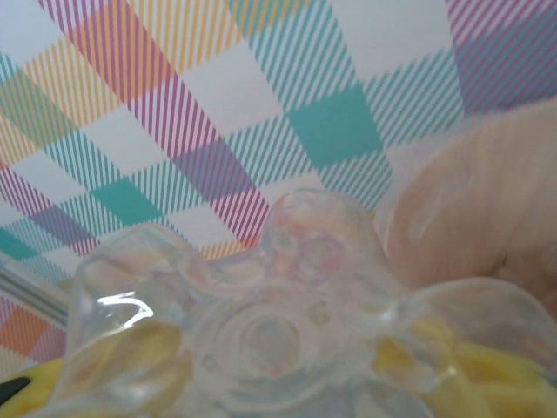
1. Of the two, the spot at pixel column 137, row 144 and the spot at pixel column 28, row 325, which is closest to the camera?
The closer one is the spot at pixel column 137, row 144.
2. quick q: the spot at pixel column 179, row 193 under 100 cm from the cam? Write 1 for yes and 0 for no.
1
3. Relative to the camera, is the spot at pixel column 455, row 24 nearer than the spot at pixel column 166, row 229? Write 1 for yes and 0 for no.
1
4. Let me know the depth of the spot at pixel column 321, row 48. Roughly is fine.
Roughly 33 cm from the viewpoint.
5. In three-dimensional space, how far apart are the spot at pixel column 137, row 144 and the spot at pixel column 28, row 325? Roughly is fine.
roughly 65 cm
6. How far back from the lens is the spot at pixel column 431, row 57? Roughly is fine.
Roughly 32 cm from the viewpoint.
